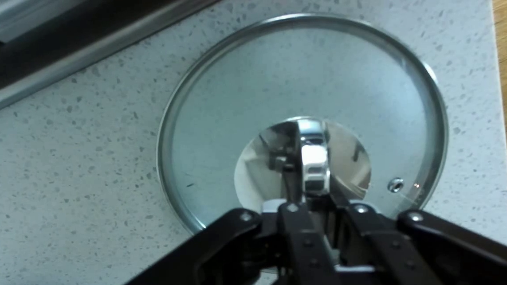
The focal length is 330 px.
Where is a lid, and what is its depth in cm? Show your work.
Pixel: (313, 65)
Opposite edges: (160, 129), (444, 107)
Size in the image = sqrt((444 - 160)^2 + (129 - 107)^2) = 285 px
Real size ≈ 17.6 cm
Depth = focal length * real size / size in the image = 330 * 17.6 / 285 = 20.4 cm
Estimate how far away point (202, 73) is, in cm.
18.8
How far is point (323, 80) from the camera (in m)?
0.194
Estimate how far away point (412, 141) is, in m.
0.213
